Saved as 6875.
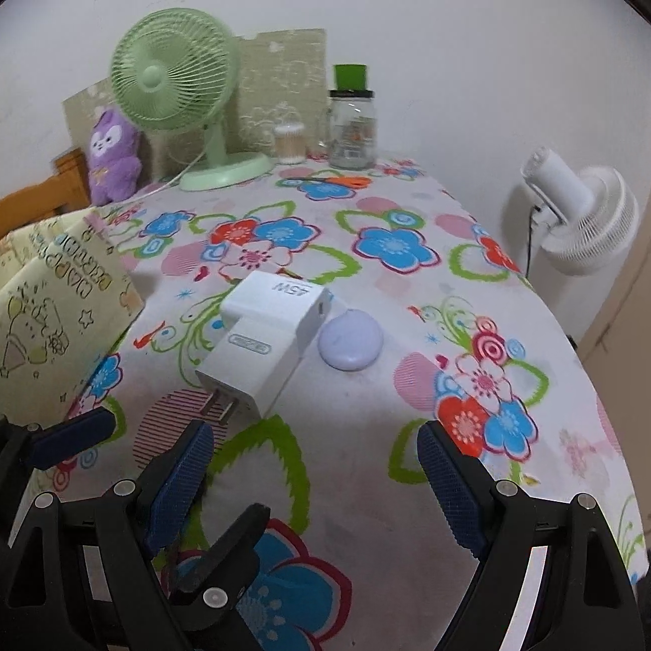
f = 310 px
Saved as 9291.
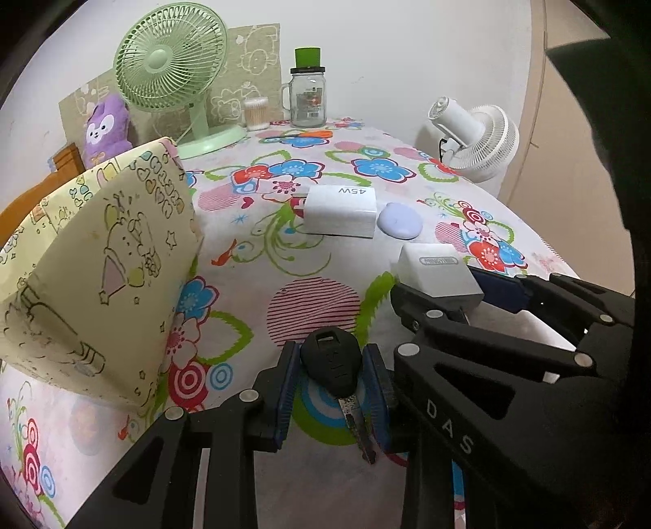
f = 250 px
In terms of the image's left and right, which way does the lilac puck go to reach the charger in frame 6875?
left
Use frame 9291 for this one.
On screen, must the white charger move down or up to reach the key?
down
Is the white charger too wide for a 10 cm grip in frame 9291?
No
